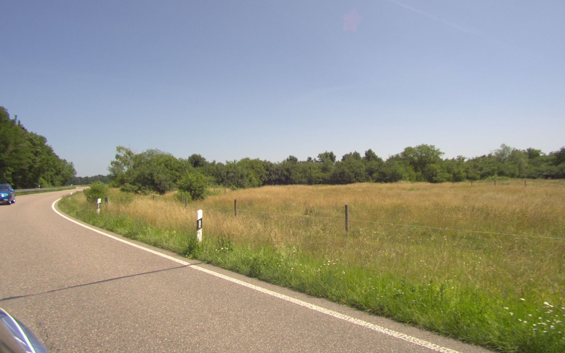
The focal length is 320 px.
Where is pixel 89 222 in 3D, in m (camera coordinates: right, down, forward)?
(-7.64, 1.76, 12.22)

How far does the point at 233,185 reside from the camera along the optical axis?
215ft

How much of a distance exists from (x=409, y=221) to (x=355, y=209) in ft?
18.1

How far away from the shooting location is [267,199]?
2875 cm

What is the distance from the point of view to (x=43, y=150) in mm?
60491

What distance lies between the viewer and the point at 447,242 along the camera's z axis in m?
11.9

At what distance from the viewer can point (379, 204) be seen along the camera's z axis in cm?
2239

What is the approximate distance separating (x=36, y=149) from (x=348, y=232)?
59.5 m

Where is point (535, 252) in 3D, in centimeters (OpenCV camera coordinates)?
(679, 198, 874)

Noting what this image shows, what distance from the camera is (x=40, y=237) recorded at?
27.6 ft

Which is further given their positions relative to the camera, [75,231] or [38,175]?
[38,175]

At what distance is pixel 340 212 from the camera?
855 inches

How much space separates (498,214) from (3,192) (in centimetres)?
3386

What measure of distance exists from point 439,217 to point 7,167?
55.1 metres

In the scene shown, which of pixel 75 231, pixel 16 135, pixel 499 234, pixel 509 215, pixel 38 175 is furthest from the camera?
pixel 38 175

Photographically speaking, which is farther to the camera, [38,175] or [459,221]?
[38,175]

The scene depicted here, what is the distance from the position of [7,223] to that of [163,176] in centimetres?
3949

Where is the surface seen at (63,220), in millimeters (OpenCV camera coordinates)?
(-8808, 1730, 12406)

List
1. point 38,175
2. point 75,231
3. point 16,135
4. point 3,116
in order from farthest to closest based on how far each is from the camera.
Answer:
point 38,175 > point 16,135 > point 3,116 > point 75,231

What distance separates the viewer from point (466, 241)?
12.2 m

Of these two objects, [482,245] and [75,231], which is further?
[482,245]

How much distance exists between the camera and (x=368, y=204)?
20.9 meters

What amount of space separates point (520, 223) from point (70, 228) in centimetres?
1795
